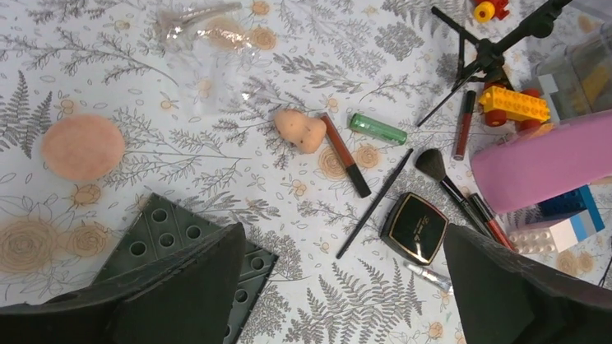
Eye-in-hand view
Going to the round sponge at <82, 146> after the black square compact, would the gripper head left or right?
1: right
2: left
2
Suppose the picture were reflected as in a mirror. Where would the black square compact sit relative to the gripper, left or right?
1: right
2: left
2
Sweeping the green tube closer to the round sponge at <82, 146>: fingers go on which side of the green tube, right or left, in the camera view?
1: right
2: left
1
Printing this photo line by line beginning at the top, would the peach sponge at <301, 128> start printing earlier than the black square compact?
1: yes
2: no
1
